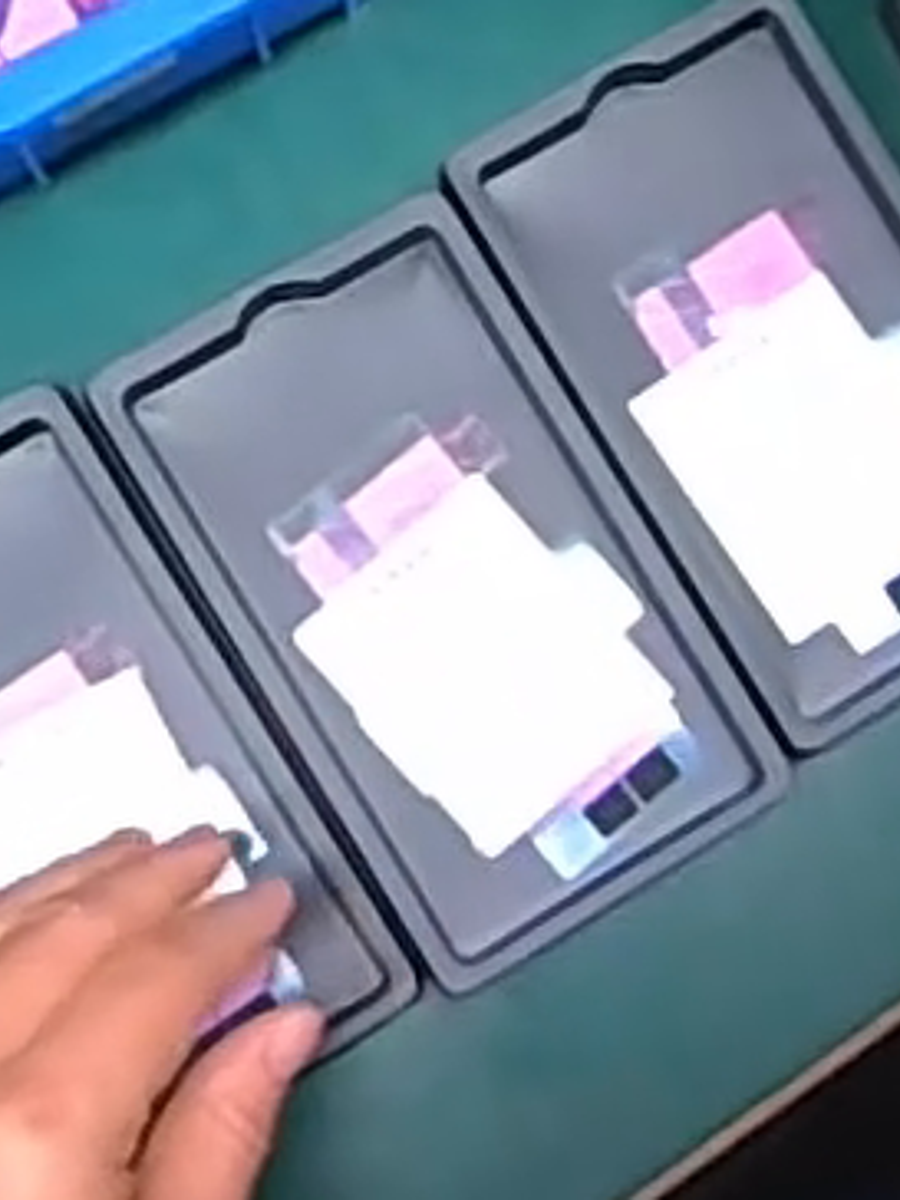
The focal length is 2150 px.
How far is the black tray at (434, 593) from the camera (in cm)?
48.8
